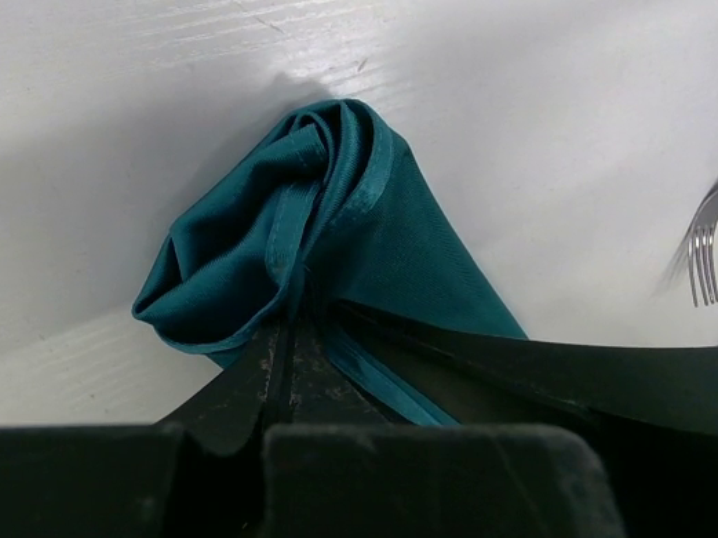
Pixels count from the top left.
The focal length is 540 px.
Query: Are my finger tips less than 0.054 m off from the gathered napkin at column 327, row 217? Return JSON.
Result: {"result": true}
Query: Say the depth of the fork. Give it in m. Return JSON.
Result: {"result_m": 0.303}
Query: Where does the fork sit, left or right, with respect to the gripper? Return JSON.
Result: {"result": "right"}
